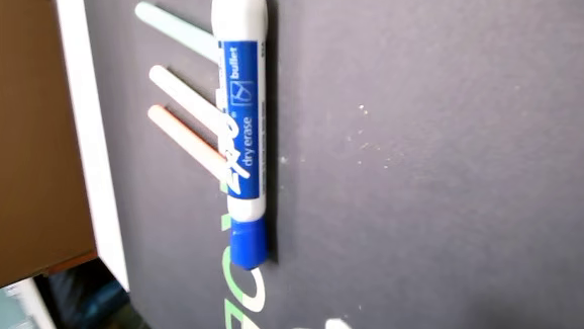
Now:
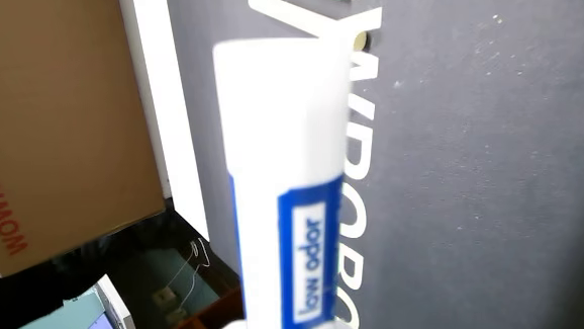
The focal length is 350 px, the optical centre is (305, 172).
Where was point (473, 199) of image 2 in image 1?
[355, 288]
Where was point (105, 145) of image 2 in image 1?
[28, 182]
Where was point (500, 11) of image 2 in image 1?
[366, 100]
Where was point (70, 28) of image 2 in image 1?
out of view
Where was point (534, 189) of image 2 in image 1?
[407, 287]
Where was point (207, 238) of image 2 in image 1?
[128, 289]
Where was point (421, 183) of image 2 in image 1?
[310, 264]
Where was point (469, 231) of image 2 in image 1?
[353, 321]
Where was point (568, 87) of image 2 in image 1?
[428, 187]
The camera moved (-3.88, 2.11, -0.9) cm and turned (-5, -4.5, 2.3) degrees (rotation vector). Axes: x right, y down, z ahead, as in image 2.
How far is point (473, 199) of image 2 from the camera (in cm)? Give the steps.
Same point in image 1: (355, 288)
Lens distortion: small
Without the rotation = (355, 288) rotated by (5, 4.5, -2.3) degrees = (386, 254)
Disparity in x = 386 - 473 = -87 px
Pixels from centre = 386 - 305 = 81 px
Depth = (focal length * move right - pixels from centre * move ahead) / disparity = (350 * (-3.88) - 81 * (-0.9)) / (-87) = (-1358 - (-72.9)) / (-87) = -1285.1 / (-87) = 14.8 cm
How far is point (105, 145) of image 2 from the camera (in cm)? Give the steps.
Same point in image 1: (28, 182)
Lens distortion: small
Without the rotation = (28, 182) rotated by (5, 4.5, -2.3) degrees = (70, 162)
Disparity in x = 70 - 105 = -35 px
Pixels from centre = 70 - 305 = -235 px
Depth = (focal length * move right - pixels from centre * move ahead) / disparity = (350 * (-3.88) - (-235) * (-0.9)) / (-35) = (-1358 - 211.5) / (-35) = -1569.5 / (-35) = 44.8 cm
